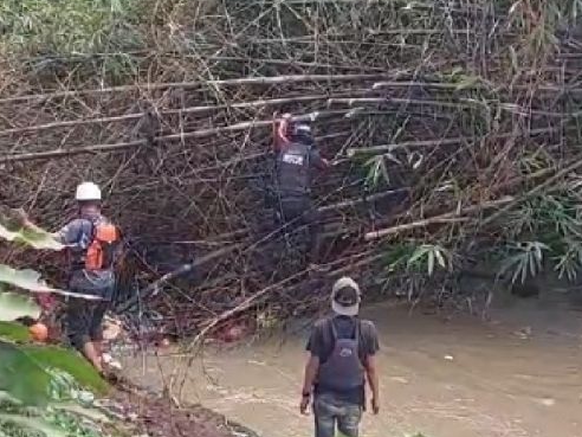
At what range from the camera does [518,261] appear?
25.7ft

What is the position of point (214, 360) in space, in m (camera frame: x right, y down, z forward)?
(-0.48, 0.89, 7.52)

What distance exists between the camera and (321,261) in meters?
8.27

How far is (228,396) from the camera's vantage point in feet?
22.8

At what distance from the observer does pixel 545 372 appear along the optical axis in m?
7.44

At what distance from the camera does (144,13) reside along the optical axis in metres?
8.80

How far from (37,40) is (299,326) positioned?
9.89ft

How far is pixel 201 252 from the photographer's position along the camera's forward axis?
831 cm

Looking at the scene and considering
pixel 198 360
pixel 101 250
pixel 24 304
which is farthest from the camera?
pixel 198 360

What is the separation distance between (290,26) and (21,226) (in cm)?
619

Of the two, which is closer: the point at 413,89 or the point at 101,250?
the point at 101,250

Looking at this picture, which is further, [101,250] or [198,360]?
[198,360]

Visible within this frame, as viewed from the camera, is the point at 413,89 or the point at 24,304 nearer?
the point at 24,304

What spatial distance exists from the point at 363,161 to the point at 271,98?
0.77 metres

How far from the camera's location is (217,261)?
818cm

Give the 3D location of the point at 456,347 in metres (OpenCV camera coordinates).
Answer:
(1.08, 0.84, 7.89)

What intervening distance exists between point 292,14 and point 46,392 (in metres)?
6.93

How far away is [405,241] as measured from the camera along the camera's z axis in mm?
7936

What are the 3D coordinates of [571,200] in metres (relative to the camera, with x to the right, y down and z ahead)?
(1.84, -0.12, 7.90)

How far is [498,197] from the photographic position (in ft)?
26.0

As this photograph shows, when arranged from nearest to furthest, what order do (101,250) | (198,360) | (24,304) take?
(24,304) → (101,250) → (198,360)

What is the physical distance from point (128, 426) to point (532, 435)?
2505 mm

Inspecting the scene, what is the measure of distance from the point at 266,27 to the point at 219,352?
2.39 meters
